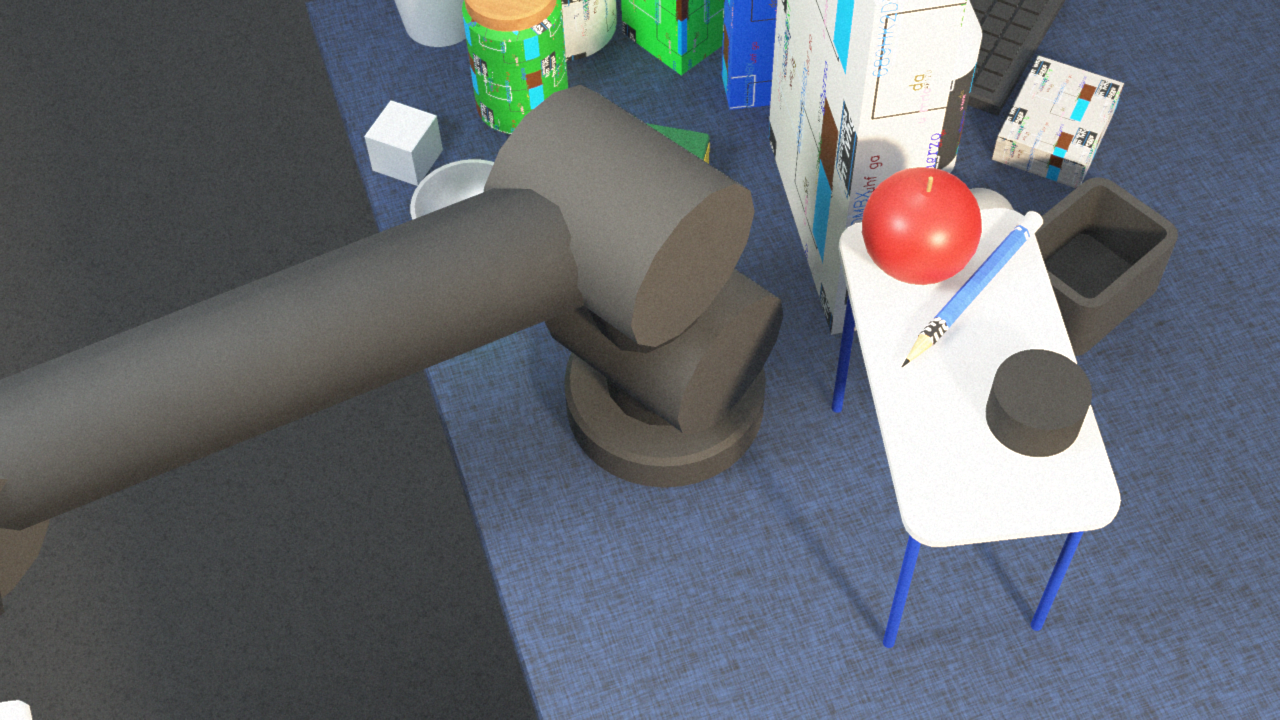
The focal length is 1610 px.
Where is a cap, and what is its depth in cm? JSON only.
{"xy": [1038, 402], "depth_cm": 85.1}
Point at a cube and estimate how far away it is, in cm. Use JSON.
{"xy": [404, 143], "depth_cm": 118.1}
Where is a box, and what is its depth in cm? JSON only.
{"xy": [1057, 122], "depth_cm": 119.5}
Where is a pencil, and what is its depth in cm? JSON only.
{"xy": [974, 285], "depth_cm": 91.9}
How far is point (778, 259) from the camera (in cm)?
116.3
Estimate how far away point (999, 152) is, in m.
1.202
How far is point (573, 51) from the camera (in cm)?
126.4
